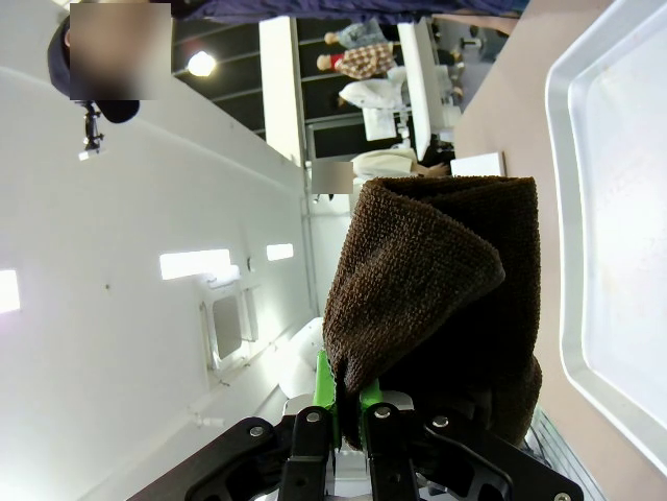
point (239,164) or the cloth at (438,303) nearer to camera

the cloth at (438,303)

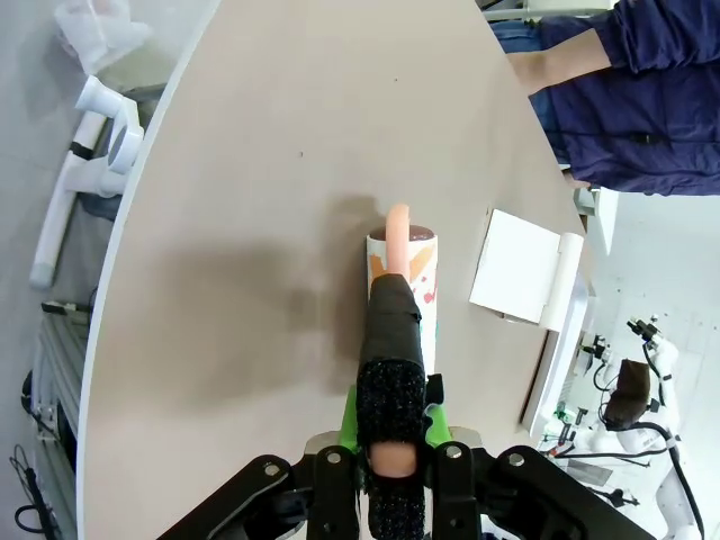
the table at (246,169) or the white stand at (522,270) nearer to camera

the table

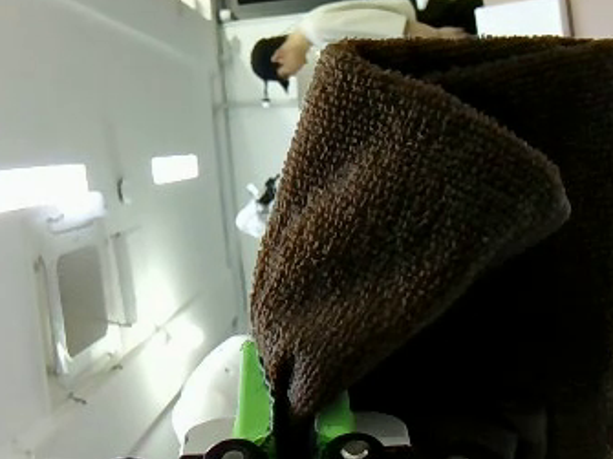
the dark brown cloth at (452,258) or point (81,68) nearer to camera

the dark brown cloth at (452,258)

